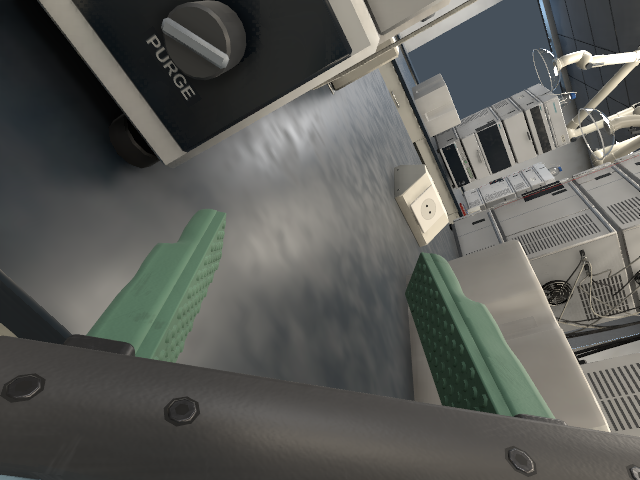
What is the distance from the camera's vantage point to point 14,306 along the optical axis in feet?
0.54

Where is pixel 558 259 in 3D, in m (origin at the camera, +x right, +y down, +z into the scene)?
(0.842, 0.069, 1.425)

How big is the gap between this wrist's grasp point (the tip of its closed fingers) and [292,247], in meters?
0.23

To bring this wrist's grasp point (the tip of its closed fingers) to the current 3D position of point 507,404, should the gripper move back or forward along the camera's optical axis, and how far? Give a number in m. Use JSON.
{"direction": "back", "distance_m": 0.063}

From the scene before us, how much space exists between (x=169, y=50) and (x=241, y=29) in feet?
0.10

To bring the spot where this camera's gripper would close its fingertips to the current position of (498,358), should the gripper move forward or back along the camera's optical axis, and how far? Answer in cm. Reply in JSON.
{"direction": "back", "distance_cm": 5.0}

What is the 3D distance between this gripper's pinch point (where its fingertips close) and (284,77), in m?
0.09

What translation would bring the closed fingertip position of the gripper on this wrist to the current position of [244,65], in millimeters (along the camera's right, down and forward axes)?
(-35, -86, 32)

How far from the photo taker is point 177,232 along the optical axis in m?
0.25

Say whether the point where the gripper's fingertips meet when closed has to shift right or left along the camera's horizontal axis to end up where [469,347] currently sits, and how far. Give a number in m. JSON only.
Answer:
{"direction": "right", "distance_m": 0.039}

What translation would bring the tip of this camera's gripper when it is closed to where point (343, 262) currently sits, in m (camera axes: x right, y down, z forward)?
(0.028, 0.022, 0.334)

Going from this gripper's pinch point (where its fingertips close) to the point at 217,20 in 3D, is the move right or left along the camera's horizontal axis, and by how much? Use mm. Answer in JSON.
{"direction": "left", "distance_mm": 39}

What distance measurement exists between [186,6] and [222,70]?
2.5cm

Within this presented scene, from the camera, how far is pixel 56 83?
21.0cm

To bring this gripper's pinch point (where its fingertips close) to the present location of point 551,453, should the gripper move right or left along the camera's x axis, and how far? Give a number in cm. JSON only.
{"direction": "right", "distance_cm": 3.6}

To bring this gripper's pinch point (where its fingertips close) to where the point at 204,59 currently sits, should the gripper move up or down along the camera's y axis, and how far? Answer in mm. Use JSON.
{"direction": "up", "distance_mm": 78}

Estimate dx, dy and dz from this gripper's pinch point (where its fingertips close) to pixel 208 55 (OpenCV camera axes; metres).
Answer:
(-0.044, -0.079, 0.007)

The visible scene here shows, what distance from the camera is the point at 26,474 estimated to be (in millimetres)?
45

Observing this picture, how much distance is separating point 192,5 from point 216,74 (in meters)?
0.03

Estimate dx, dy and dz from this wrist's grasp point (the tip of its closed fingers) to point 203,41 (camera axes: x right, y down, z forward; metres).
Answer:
(-0.046, -0.083, 0.005)
